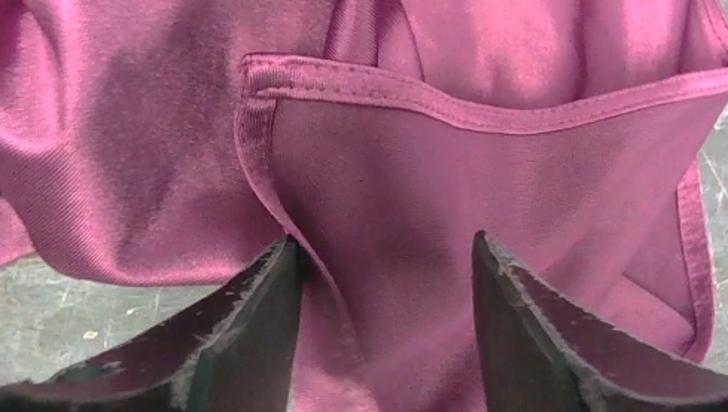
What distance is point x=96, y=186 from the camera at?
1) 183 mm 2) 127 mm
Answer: 2)
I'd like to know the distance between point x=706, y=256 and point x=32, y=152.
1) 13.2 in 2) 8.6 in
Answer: 2)
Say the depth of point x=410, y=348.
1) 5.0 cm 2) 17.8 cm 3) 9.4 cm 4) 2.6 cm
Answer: 2)
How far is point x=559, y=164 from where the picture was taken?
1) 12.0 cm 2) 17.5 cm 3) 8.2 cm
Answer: 2)
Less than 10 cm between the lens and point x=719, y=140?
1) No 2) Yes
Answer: 1)
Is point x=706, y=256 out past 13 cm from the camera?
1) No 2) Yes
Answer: 2)
